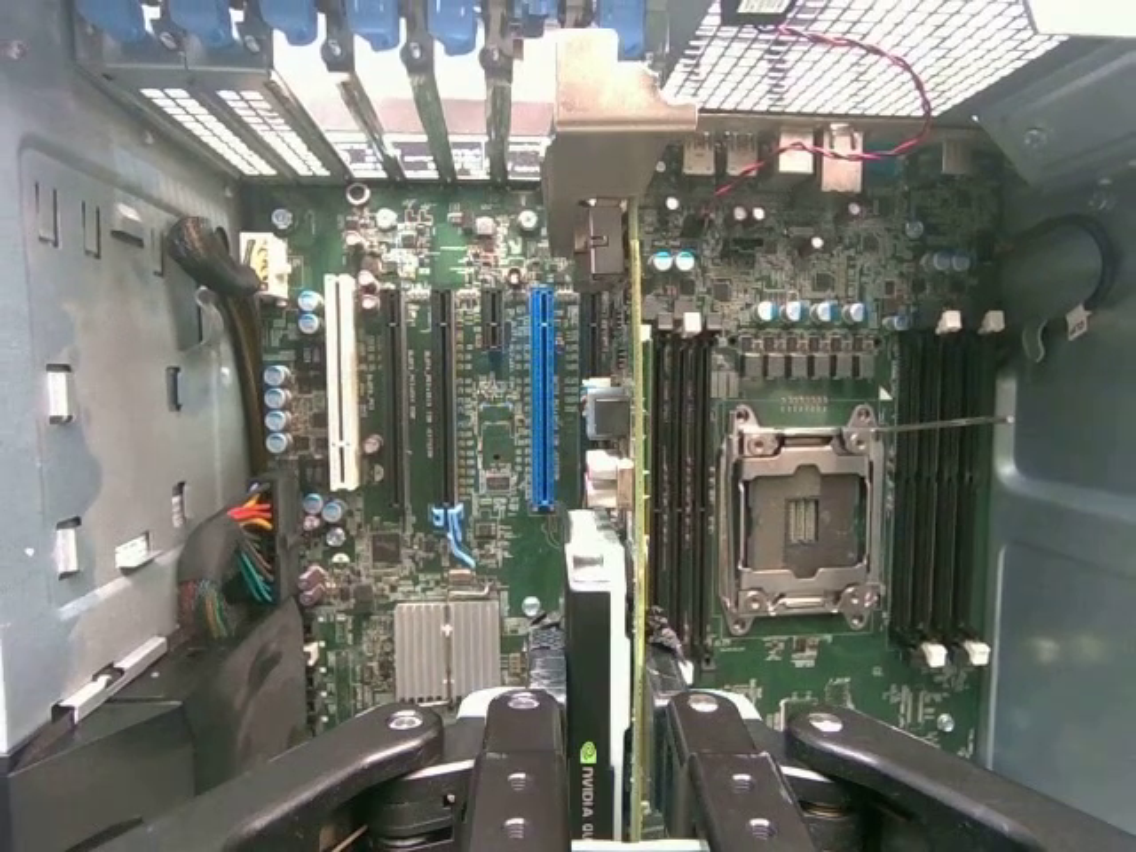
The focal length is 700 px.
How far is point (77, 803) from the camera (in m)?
0.158
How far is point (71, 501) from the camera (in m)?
0.173
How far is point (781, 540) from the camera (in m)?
0.310
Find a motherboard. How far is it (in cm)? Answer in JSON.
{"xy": [428, 302], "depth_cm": 29.1}
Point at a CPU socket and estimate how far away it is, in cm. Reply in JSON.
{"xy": [799, 489], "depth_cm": 30.9}
